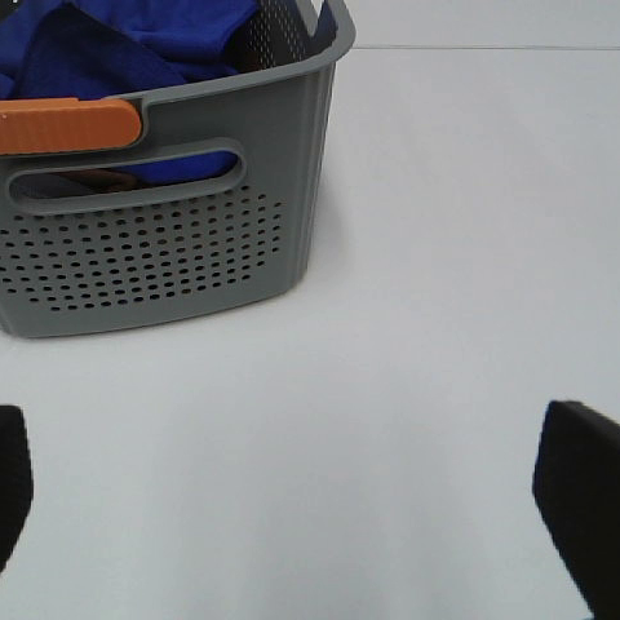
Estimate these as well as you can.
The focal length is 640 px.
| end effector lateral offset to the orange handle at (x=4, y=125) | 12 centimetres left |
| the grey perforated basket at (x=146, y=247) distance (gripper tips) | 27 centimetres |
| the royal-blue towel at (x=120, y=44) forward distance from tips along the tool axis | 37 centimetres |
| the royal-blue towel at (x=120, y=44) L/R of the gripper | left |
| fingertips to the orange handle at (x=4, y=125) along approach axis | 20 centimetres |
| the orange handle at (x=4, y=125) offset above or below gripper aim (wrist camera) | 4 centimetres up |
